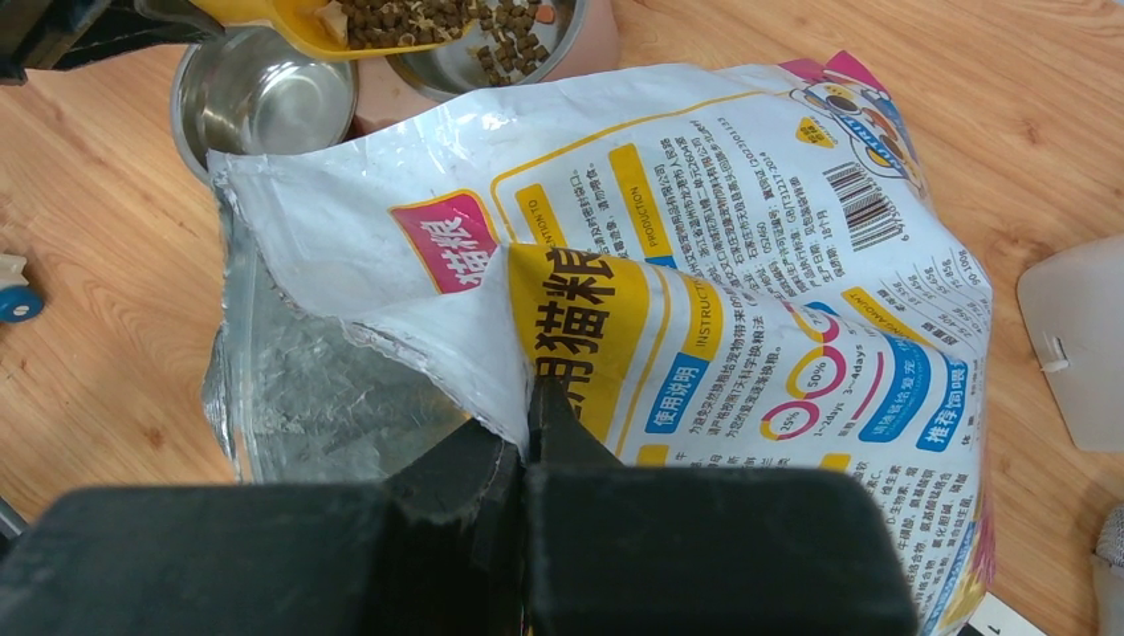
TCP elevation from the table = 0.217m
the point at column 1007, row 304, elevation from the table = 0.000m
